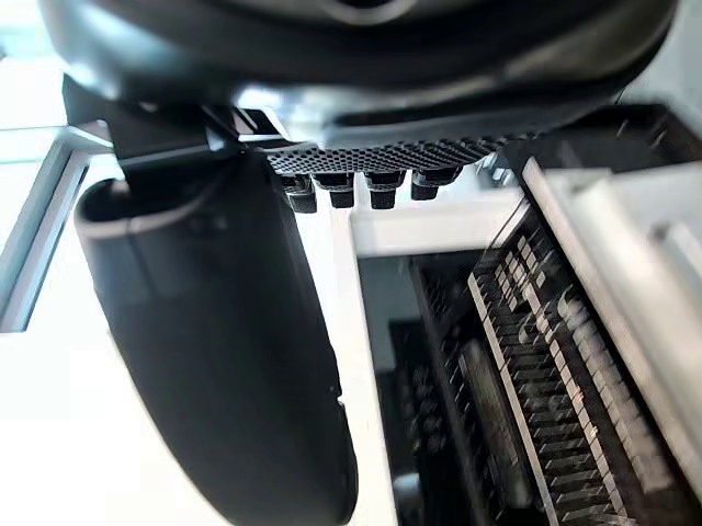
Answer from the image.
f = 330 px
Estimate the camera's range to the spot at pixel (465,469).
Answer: Close to 54.1 centimetres.
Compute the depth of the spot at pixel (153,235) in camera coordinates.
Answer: It's roughly 4.6 centimetres from the lens.
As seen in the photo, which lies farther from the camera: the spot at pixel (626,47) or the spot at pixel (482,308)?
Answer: The spot at pixel (482,308) is deeper.
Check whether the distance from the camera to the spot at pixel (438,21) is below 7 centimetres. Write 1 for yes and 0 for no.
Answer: 1
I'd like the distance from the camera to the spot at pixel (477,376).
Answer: The camera is 62.9 centimetres from the spot at pixel (477,376).
